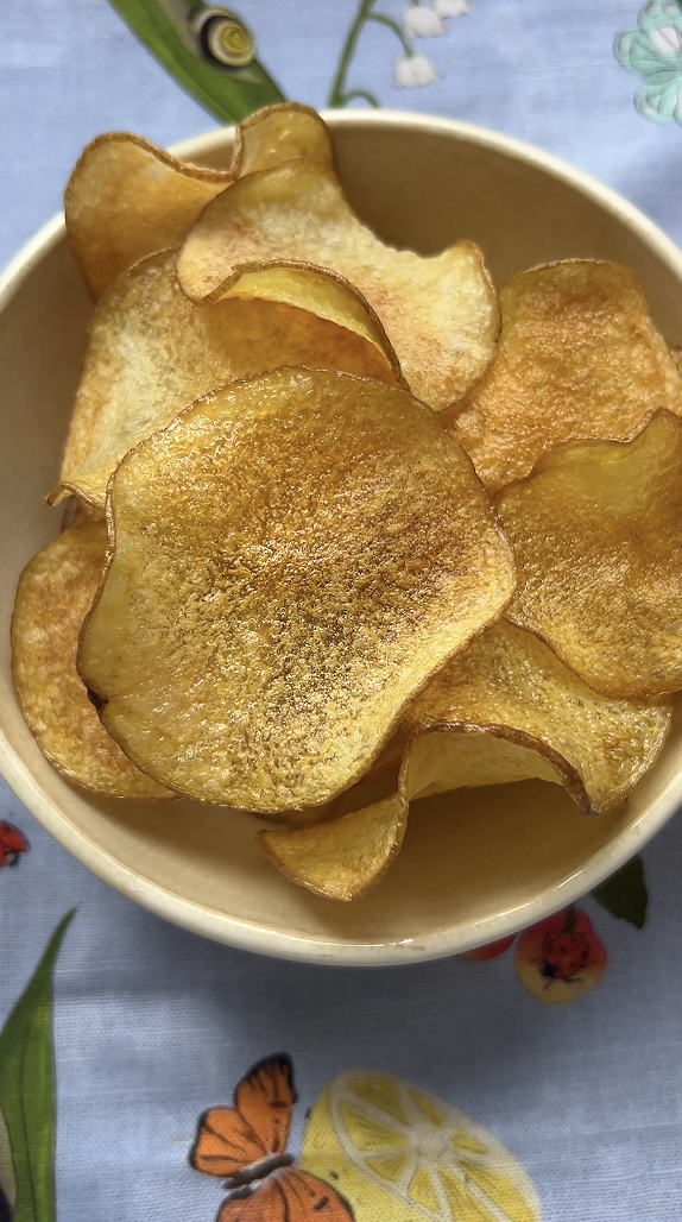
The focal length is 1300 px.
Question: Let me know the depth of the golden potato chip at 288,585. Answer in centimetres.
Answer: 18.6 cm

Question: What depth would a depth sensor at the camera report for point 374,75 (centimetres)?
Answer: 24.8 cm

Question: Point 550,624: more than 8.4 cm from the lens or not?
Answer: yep

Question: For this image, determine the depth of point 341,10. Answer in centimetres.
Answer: 24.9 cm

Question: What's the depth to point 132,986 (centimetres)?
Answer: 22.9 cm

